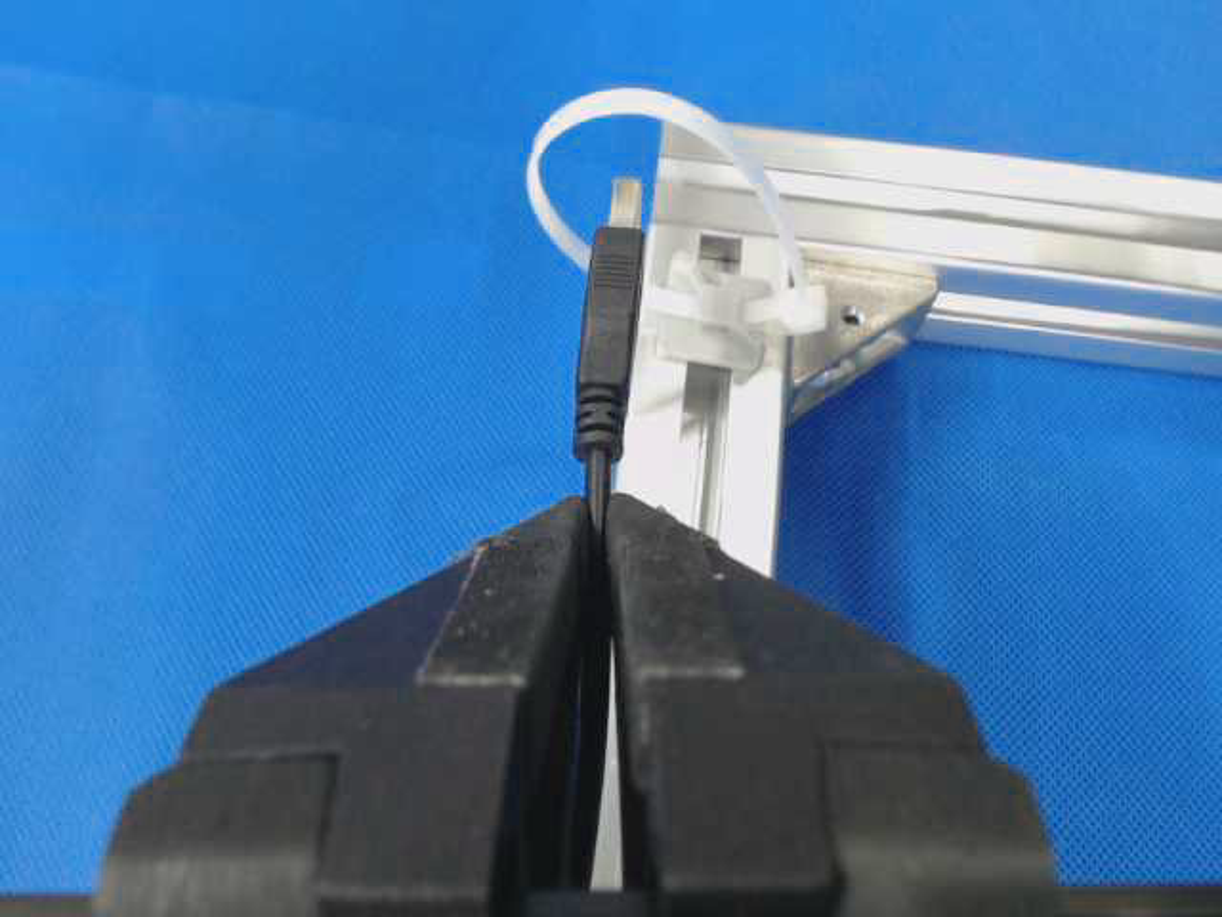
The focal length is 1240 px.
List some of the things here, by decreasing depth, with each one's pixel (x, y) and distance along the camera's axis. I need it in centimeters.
- silver aluminum frame: [938, 245], 24.5 cm
- white cable tie: [619, 102], 18.4 cm

